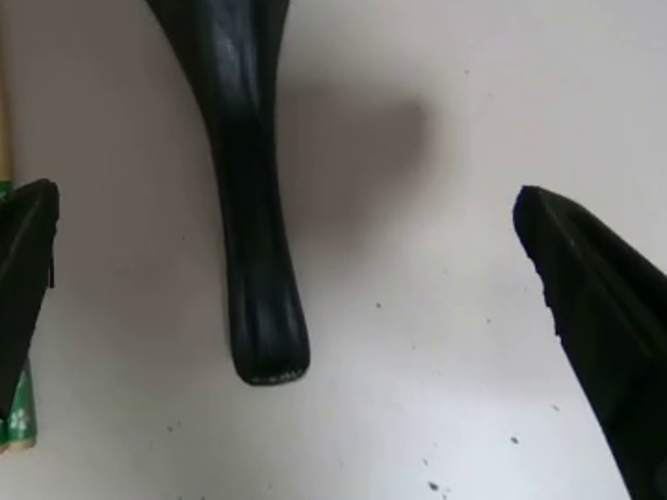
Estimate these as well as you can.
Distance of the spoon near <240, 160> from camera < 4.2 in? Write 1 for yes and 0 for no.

0

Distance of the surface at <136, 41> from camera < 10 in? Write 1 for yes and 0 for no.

1

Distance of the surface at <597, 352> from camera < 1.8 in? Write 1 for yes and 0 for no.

0

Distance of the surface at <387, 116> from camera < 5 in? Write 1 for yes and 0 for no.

0

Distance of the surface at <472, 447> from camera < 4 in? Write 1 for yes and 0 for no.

0

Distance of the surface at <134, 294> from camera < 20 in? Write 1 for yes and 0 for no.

1

